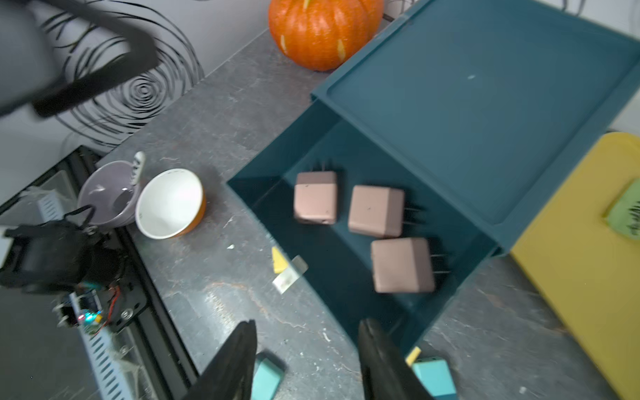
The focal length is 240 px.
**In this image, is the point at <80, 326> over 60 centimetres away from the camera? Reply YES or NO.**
NO

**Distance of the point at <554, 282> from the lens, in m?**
approx. 0.342 metres

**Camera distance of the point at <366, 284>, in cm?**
approx. 22.1 centimetres

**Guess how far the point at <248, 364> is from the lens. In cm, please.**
approx. 8.6 centimetres

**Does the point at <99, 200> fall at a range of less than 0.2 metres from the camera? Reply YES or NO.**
NO

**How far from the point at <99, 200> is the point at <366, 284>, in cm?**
approx. 49.9 centimetres

